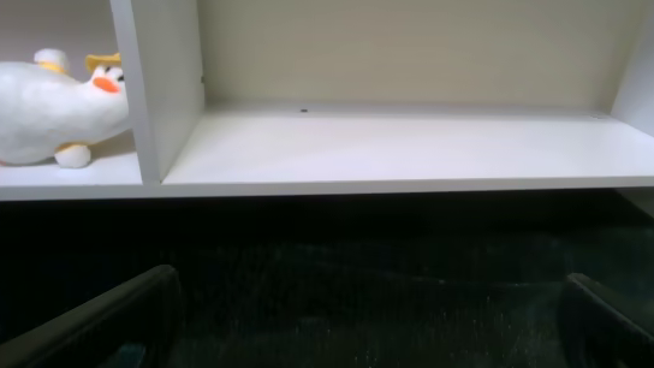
Question: Check whether the goose located at (x=47, y=110) lies right of the TCP. Yes or no?
Answer: No

Question: Estimate how much forward motion is left before the fingertips draw even with the goose located at (x=47, y=110). In cm, please. Digits only.
Answer: 18.4

